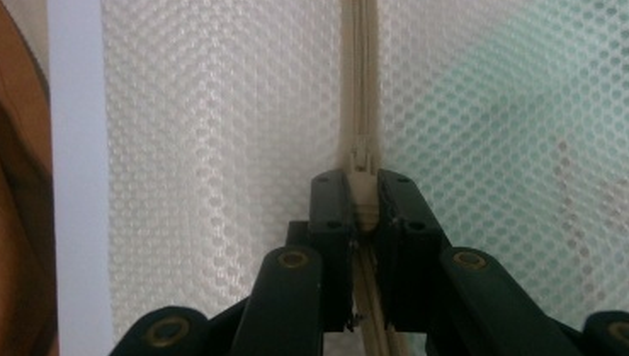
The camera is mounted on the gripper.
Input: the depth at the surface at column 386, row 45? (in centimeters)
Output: About 10.1 cm.
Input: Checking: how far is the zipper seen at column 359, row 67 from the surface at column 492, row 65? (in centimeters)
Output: About 5.1 cm.
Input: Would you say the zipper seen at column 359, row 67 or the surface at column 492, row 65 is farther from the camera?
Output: The surface at column 492, row 65.
